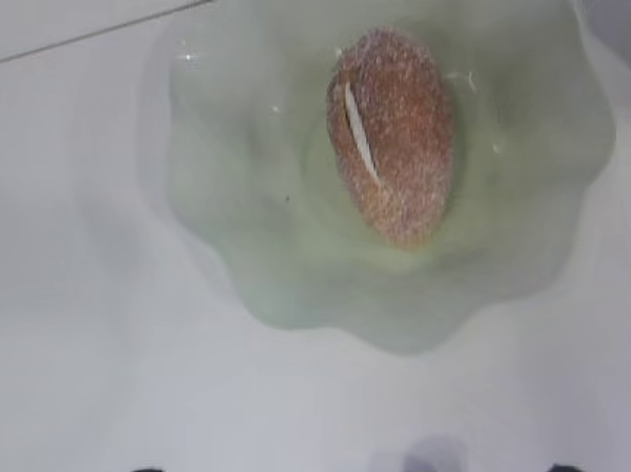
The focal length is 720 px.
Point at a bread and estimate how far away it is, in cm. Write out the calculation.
Pixel: (389, 99)
Endpoints: (389, 30), (389, 241)
Span in pixels = 241 - 30 = 211 px
True span ≈ 10.3 cm
Depth = focal length · true span / span in pixels = 720 · 10.3 / 211 = 35.1 cm
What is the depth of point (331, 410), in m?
0.393
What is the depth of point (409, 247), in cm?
36.9
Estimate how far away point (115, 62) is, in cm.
42.1
